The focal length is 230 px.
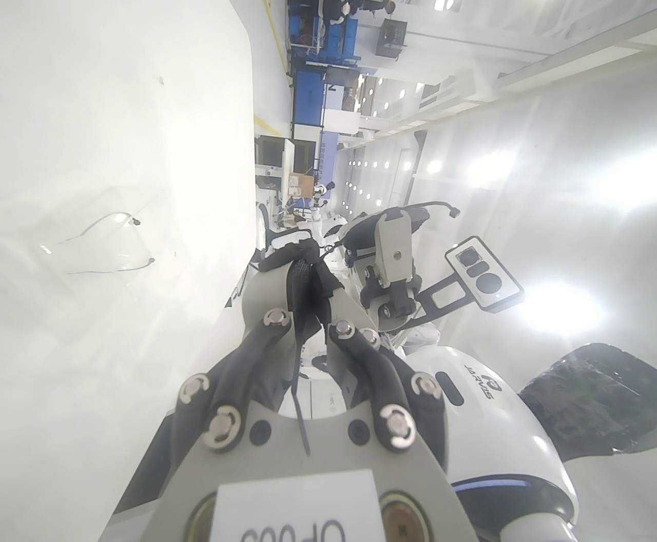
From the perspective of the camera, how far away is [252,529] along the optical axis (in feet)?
0.147

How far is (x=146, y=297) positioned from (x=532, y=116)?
18.121ft

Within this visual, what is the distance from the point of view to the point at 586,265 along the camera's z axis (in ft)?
9.790

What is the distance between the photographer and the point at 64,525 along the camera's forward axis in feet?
0.624

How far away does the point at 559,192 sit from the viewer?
328.2 cm

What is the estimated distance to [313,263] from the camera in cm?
12.9

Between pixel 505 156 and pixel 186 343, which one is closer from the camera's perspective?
pixel 186 343

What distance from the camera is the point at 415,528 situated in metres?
0.047

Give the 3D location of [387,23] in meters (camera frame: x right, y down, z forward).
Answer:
(1.197, -4.135, 3.852)

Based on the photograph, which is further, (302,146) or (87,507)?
(302,146)

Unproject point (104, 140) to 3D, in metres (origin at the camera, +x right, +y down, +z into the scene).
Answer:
(-0.188, -0.114, 0.203)

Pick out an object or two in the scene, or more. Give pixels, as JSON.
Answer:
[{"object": "zip tie", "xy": [296, 379]}]

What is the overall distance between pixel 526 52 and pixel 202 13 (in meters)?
5.836

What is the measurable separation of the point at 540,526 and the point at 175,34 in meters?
0.819

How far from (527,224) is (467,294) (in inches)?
185.36

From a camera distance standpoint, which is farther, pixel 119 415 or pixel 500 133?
pixel 500 133

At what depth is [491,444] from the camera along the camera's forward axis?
0.358 m

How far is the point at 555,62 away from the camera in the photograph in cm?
325.3
